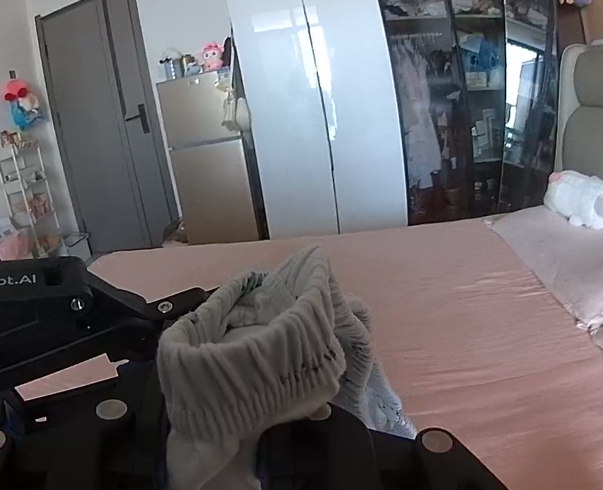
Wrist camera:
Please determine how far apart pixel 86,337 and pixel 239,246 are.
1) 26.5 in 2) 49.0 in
2) 49.0 in
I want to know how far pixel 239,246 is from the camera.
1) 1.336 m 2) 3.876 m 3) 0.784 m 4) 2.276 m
1) 1.336 m
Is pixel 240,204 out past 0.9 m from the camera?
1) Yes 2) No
1) Yes
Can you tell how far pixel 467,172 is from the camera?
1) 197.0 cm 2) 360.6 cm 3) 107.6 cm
1) 197.0 cm
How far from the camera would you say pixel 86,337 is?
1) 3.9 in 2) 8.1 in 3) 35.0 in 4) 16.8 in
1) 3.9 in
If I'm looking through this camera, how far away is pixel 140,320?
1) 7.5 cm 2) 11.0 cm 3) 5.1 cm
2) 11.0 cm
